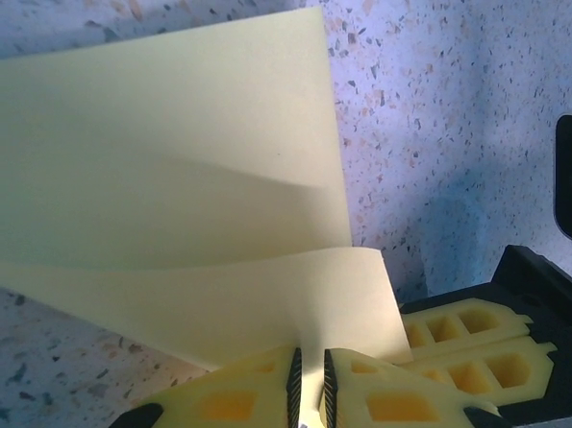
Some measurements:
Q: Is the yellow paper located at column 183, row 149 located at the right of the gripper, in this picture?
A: no
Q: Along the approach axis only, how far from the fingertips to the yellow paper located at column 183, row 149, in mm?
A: Around 6 millimetres to go.
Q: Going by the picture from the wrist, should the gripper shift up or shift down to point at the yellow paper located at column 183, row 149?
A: I'd say up.
